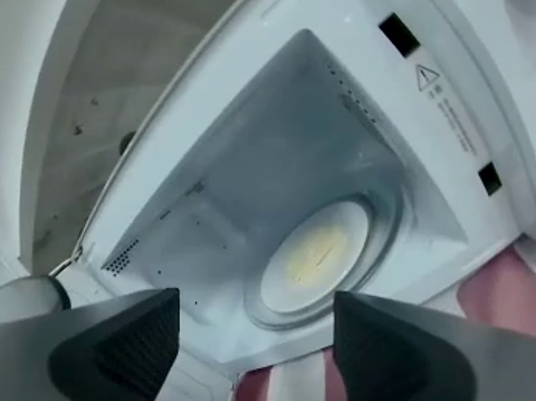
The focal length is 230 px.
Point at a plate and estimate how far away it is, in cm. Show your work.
Position in the image: (315, 246)
Edge pixels: (267, 307), (365, 209)
Size in the image = sqrt((365 - 267)**2 + (307 - 209)**2) = 139 px
Actual size ~ 16.0 cm
Depth = focal length * actual size / size in the image = 230 * 16.0 / 139 = 26.5 cm
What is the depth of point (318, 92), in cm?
33.7
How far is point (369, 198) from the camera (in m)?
0.272
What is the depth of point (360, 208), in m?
0.263
